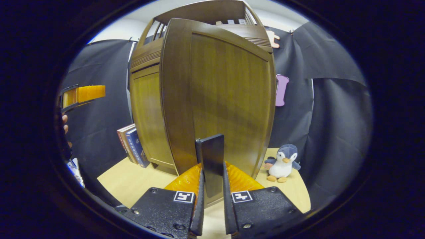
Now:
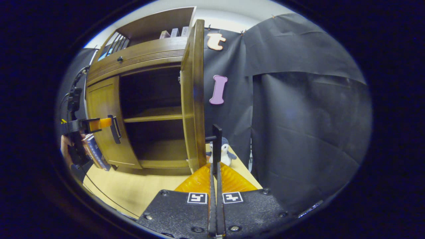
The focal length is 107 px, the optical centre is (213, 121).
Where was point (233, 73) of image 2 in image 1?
[293, 73]
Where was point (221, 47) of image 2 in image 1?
[277, 45]
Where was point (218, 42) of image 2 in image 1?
[274, 39]
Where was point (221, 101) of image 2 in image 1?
[282, 103]
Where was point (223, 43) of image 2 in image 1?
[278, 41]
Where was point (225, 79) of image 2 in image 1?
[287, 79]
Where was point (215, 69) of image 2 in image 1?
[277, 68]
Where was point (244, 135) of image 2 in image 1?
[299, 142]
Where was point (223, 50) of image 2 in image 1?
[280, 49]
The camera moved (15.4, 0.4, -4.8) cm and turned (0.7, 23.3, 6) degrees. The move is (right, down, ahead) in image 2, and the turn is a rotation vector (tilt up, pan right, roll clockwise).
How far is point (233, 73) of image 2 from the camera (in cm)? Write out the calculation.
Same point in image 1: (293, 73)
Lens distortion: too large to triangulate
Depth by eye ~ 95.8 cm
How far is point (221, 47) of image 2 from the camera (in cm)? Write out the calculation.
Same point in image 1: (277, 45)
Lens distortion: too large to triangulate
Depth by eye ~ 85.3 cm
